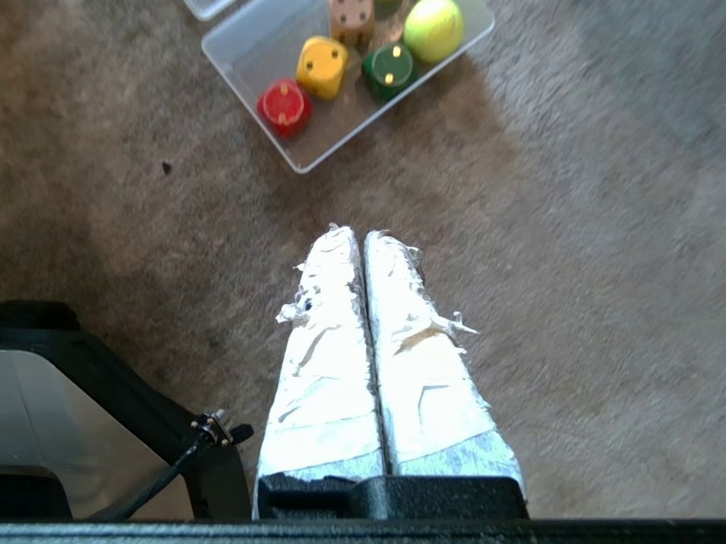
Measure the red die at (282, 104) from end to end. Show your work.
True span ~ 5.9 cm
Opposite edges: (268, 87), (302, 129)
Span in the image = sqrt((302 - 268)**2 + (129 - 87)**2) = 54 px
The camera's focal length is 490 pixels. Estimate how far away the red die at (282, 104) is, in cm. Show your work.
Depth = focal length * true span / span in the image = 490 * 5.9 / 54 = 53.5 cm
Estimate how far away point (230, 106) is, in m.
0.595
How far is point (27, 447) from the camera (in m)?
0.375
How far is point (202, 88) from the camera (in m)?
0.594
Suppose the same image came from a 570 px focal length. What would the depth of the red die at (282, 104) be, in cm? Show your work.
Depth = focal length * true span / span in the image = 570 * 5.9 / 54 = 62.3 cm
